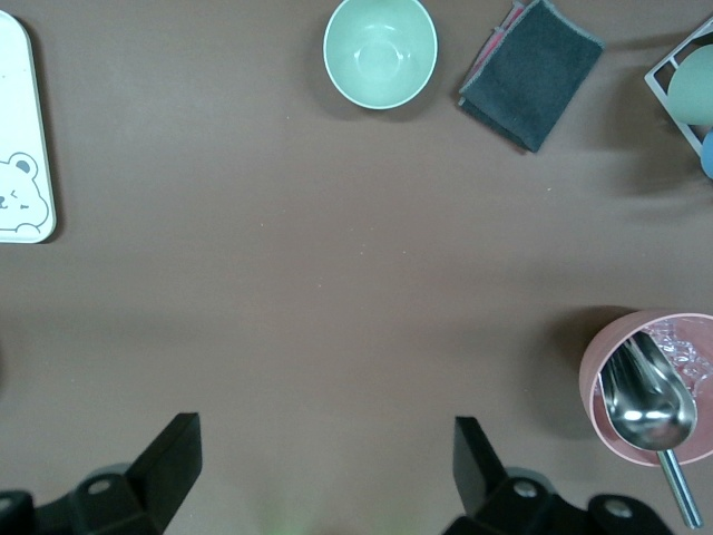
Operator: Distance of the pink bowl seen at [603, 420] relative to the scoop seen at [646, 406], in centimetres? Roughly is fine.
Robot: 6cm
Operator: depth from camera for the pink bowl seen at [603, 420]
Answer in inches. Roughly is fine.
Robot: 21in
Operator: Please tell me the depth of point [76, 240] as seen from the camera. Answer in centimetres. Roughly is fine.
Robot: 55cm
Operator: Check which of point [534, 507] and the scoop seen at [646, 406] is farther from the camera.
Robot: the scoop seen at [646, 406]
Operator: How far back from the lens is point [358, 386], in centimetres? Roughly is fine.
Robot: 60cm
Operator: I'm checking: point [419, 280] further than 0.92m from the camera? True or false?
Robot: false
